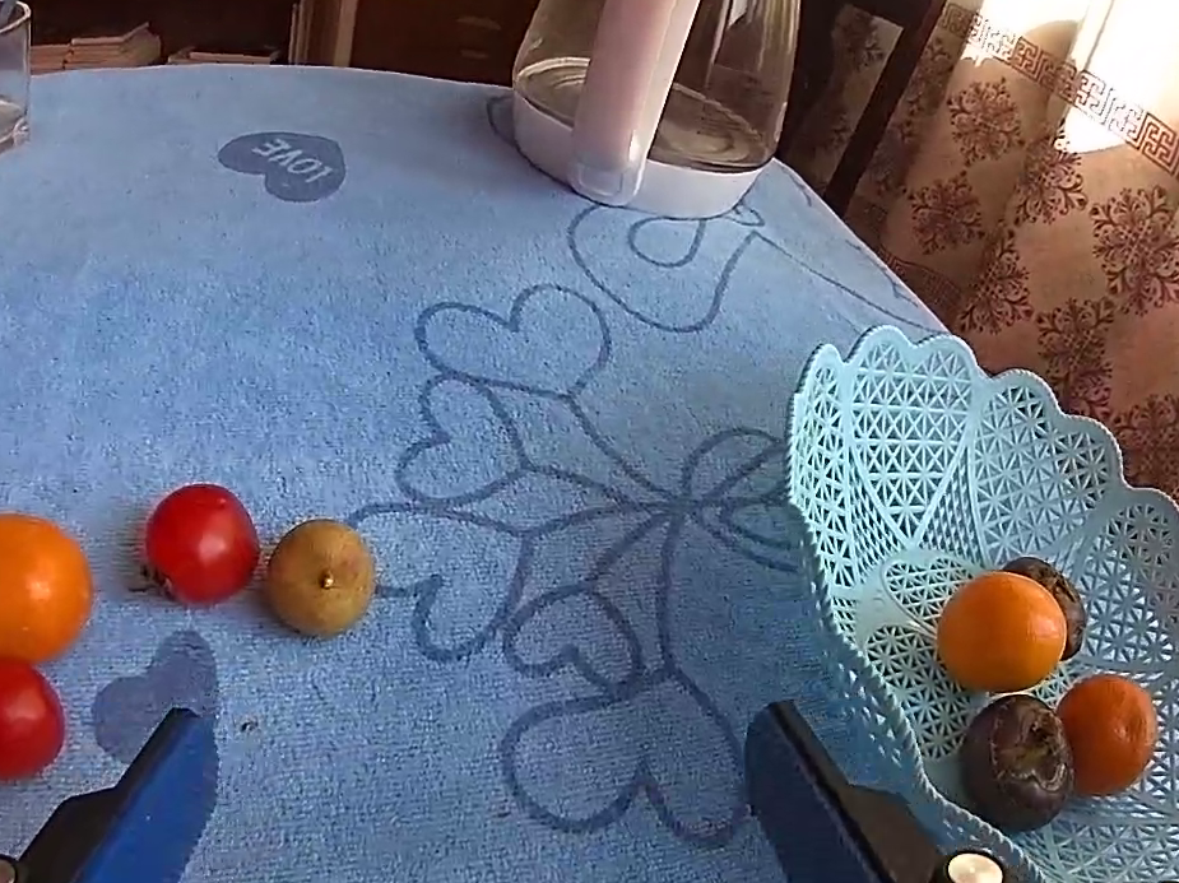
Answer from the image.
Prompt: A list of the two items meant to run from right to left was accidentally written left to right. Which item heads that mistaken list, the white handle or the brownish round fruit at (319, 575)?
A) the white handle
B) the brownish round fruit
Response: B)

Prompt: If this photo is mirrored horizontally, which side of the brownish round fruit at (319, 575) will the white handle be on, right or left?
A) left
B) right
Response: A)

Prompt: Were the pale blue lattice basket at (909, 454) exchanged with an item placed at the very middle of the picture, in which direction, right or left, would the item be carried?
A) right
B) left
Response: A)

Prompt: Is it correct to say that the brownish round fruit at (319, 575) sits nearer to the camera than the white handle?
A) yes
B) no
Response: A)

Prompt: When painting this scene from back to front, would the brownish round fruit at (319, 575) be painted before the white handle?
A) yes
B) no
Response: B)

